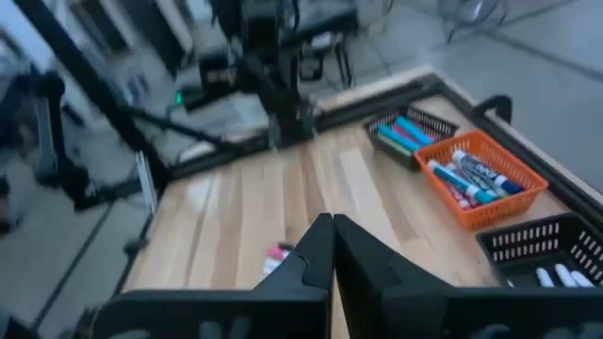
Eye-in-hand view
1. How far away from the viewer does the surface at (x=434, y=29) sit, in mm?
approx. 3273 mm
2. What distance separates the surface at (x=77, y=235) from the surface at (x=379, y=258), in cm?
approx. 285.2 cm
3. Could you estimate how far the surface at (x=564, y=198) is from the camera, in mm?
approx. 407 mm
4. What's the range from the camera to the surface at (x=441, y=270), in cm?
approx. 39.6 cm
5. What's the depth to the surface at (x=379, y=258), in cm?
approx. 7.1 cm
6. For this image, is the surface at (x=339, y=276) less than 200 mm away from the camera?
yes
